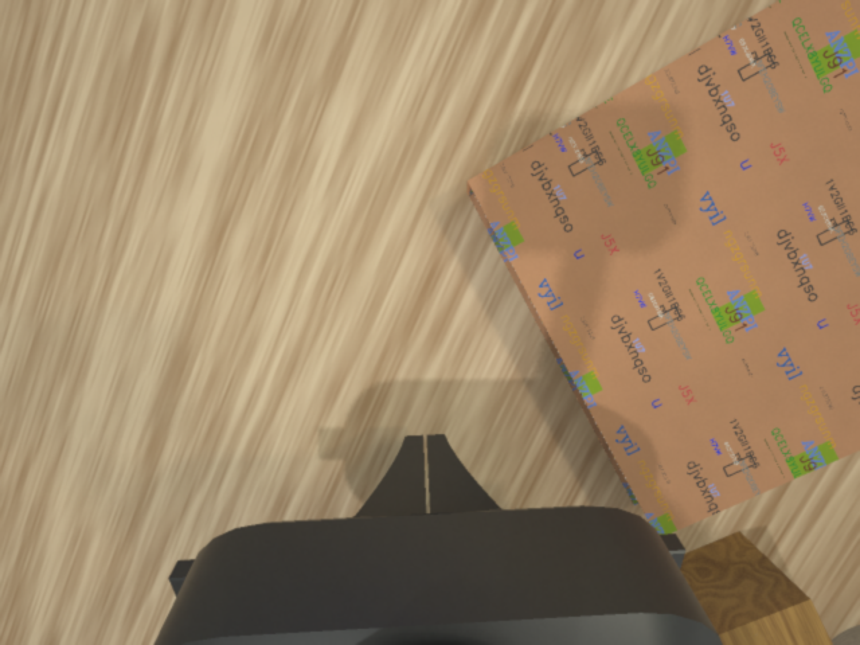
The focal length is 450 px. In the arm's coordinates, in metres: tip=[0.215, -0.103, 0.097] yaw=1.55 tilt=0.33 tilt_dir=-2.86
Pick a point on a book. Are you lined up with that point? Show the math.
Book: pixel (703, 261)
Where the gripper would land: (430, 422)
Offset right in the image: about 0.097 m
Offset up in the image: about 0.063 m
Image right, in the arm's axes = (cos(yaw), sin(yaw)) = (cos(1.55), sin(1.55)) = (0.021, 1.000)
Image up, in the arm's axes = (-sin(yaw), cos(yaw)) = (-1.000, 0.021)
Move = offset right * image right + offset up * image up = 0.097 * (0.021, 1.000) + 0.063 * (-1.000, 0.021) = (-0.061, 0.098) m
Goal = tip + move = (0.215, -0.103) + (-0.061, 0.098) = (0.154, -0.005) m
Length of the move = sqrt((-0.061)^2 + 0.098^2) = 0.115 m
Lined up (within 0.02 m)? 0.115 >= 0.02, so no
